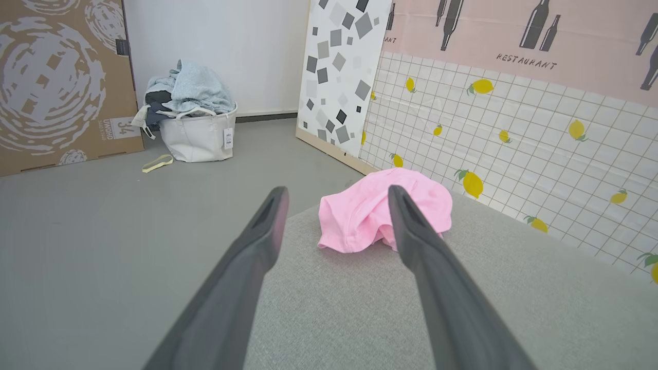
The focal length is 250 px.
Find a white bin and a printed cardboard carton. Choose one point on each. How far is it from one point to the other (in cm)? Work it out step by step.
White bin: pixel (198, 136), depth ≈ 124.5 cm
Printed cardboard carton: pixel (56, 82), depth ≈ 102.8 cm
Difference across the image ≈ 57.5 cm
Depth difference = 124.5 − 102.8 = 21.7 cm
Distance = √(difference across the image² + depth difference²) = √(57.5² + 21.7²) = 61.5 cm
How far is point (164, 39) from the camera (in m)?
1.350
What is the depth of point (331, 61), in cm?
137.1
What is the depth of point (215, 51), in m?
1.536
